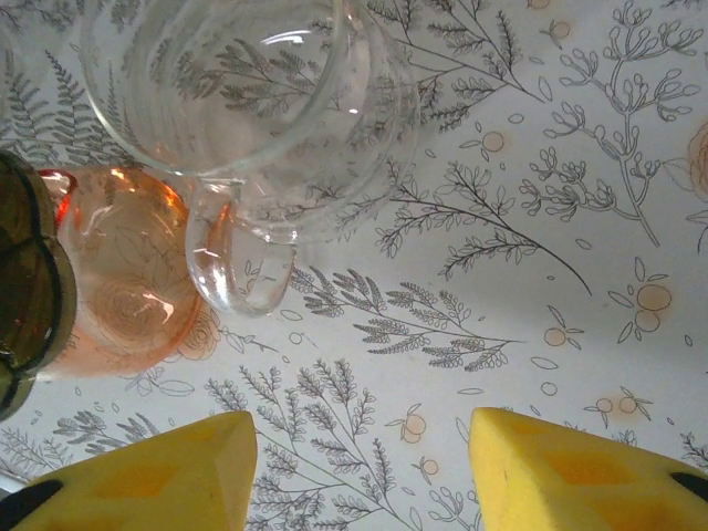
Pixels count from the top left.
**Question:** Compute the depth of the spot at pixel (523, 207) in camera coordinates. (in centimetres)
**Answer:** 18.9 cm

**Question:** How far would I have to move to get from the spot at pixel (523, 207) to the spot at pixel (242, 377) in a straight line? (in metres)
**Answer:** 0.156 m

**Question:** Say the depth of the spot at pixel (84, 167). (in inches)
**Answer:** 9.2 in

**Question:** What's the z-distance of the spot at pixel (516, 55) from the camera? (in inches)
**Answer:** 7.5 in

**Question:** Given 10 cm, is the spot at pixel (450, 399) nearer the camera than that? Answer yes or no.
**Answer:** no

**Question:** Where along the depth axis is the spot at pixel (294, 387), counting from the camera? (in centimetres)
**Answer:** 21.1 cm

